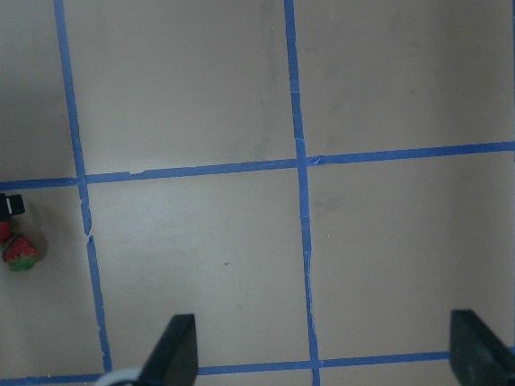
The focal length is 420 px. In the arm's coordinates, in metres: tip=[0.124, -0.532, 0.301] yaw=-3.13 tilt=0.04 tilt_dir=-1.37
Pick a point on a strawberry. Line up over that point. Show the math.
Strawberry: at (21, 255)
Spot straight below the gripper: (304, 205)
Gap right in the picture ≈ -0.307 m
Gap up in the picture ≈ -0.042 m
Picture right, in the arm's axes = (cos(yaw), sin(yaw)) = (cos(-3.13), sin(-3.13)) = (-1.000, -0.012)
Picture up, in the arm's axes = (-sin(yaw), cos(yaw)) = (0.012, -1.000)
Move = gap right × picture right + gap up × picture up = -0.307 × (-1.000, -0.012) + (-0.042) × (0.012, -1.000) = (0.306, 0.046) m
New position = tip + move = (0.124, -0.532) + (0.306, 0.046) = (0.430, -0.486) m
Distance to move = √(0.306² + 0.046²) = 0.309 m
Lined up to begin with (within 0.02 m)? 0.309 ≥ 0.02, so no
